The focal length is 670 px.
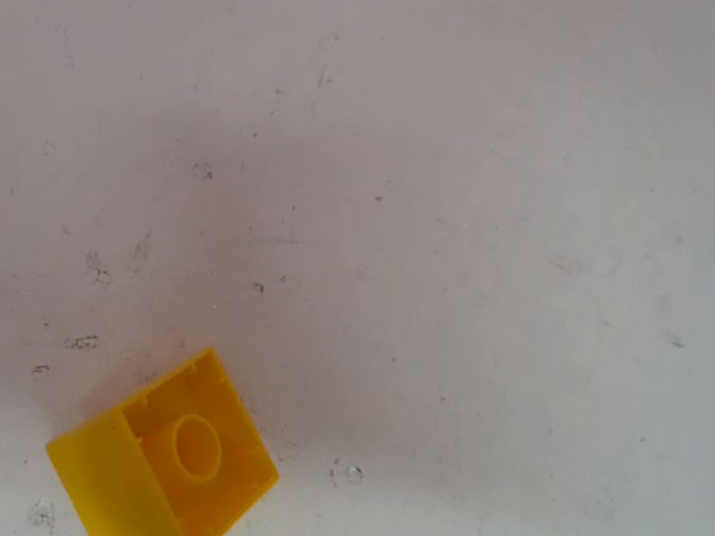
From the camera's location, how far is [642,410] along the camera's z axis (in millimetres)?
173

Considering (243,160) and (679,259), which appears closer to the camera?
(243,160)

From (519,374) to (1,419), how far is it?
0.398 ft

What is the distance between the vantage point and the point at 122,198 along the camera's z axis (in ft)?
0.492

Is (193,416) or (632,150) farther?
(632,150)

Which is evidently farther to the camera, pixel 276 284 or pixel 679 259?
pixel 679 259

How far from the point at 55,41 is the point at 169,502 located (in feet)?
0.341

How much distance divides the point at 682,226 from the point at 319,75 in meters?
0.090

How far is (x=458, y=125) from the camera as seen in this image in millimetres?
168

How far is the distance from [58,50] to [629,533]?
0.170 meters

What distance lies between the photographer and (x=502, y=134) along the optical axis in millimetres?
170

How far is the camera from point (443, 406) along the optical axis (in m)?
0.164

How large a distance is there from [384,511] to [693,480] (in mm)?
70

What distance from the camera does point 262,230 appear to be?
0.514 ft

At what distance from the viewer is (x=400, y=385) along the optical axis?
16.2cm

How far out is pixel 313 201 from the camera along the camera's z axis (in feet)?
0.524

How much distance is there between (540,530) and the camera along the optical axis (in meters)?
0.167

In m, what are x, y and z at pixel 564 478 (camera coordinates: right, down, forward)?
(0.045, 0.045, 0.169)

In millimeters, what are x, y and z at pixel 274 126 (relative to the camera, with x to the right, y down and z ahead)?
(-21, -31, 159)

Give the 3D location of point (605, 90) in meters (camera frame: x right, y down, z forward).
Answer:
(0.055, -0.039, 0.176)

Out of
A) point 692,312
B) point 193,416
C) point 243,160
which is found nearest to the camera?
point 193,416

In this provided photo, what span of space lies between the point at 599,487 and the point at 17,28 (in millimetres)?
170

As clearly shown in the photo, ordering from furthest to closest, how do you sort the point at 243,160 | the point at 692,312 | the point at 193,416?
1. the point at 692,312
2. the point at 243,160
3. the point at 193,416
